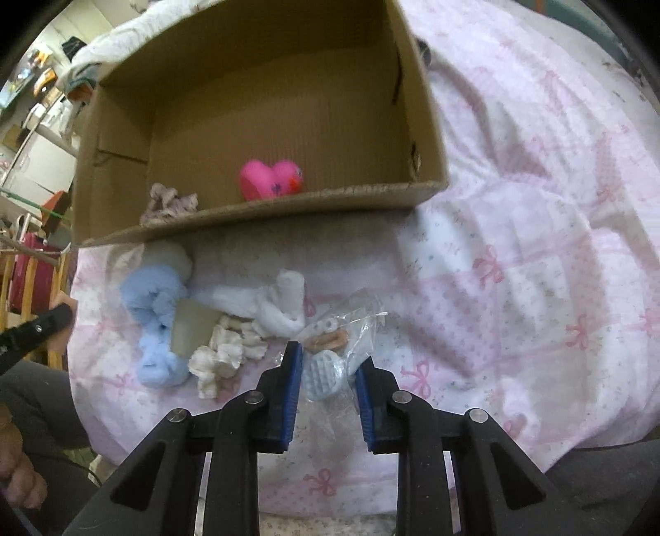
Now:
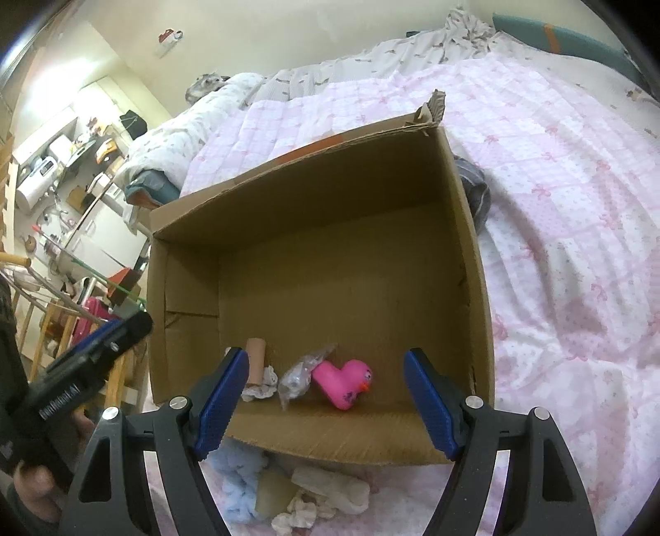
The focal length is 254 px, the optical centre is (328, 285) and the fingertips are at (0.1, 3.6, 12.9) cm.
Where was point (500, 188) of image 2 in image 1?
[441, 59]
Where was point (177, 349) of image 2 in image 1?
[103, 188]
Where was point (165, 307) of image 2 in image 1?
[98, 145]
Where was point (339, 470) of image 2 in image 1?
[266, 282]
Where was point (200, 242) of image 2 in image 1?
[140, 86]
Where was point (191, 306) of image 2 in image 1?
[123, 149]
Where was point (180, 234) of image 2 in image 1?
[121, 76]
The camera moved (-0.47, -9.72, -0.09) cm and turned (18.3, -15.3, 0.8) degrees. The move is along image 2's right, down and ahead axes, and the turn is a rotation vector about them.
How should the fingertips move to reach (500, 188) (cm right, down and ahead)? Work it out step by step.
In image 1: (441, 59)
Lens distortion: too large to triangulate
Depth ≈ 22.4 cm
Right of the camera ≈ 19.5 cm
Down from the camera ≈ -11.1 cm
Offset = (right, down, depth) - fingertips = (19.5, -11.1, 22.4) - (0.1, 3.6, 12.9) = (19.4, -14.7, 9.5) cm
Would closing now pinch that exact spot? no
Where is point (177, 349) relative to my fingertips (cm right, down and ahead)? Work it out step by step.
In image 1: (103, 188)
Lens distortion: too large to triangulate
Depth ≈ 23.5 cm
Right of the camera ≈ -16.3 cm
Down from the camera ≈ 6.9 cm
Offset = (right, down, depth) - fingertips = (-16.3, 6.9, 23.5) - (0.1, 3.6, 12.9) = (-16.4, 3.3, 10.6) cm
Would closing now pinch that exact spot? no
